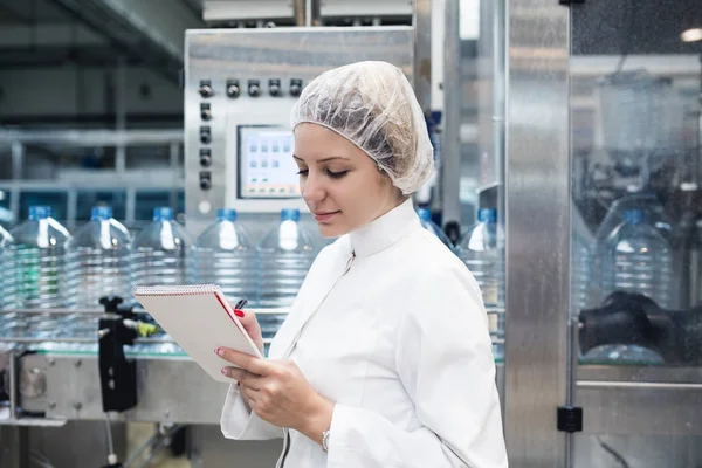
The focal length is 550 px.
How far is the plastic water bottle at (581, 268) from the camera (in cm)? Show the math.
Opposite edges: (574, 231), (574, 315)
Real size ≈ 26.2 cm
Apparent size = 315 - 231 = 84 px
Depth = focal length * real size / apparent size = 550 * 26.2 / 84 = 171.5 cm
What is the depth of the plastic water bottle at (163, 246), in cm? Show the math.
Opposite edges: (160, 206), (160, 285)
Real size ≈ 34.4 cm
Apparent size = 285 - 206 = 79 px
Depth = focal length * real size / apparent size = 550 * 34.4 / 79 = 239.5 cm
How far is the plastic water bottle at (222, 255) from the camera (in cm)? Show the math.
Opposite edges: (230, 208), (230, 300)
Real size ≈ 39.1 cm
Apparent size = 300 - 208 = 92 px
Depth = focal length * real size / apparent size = 550 * 39.1 / 92 = 233.8 cm
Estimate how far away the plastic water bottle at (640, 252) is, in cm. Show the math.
Opposite edges: (637, 208), (637, 292)
Real size ≈ 27.7 cm
Apparent size = 292 - 208 = 84 px
Depth = focal length * real size / apparent size = 550 * 27.7 / 84 = 181.4 cm
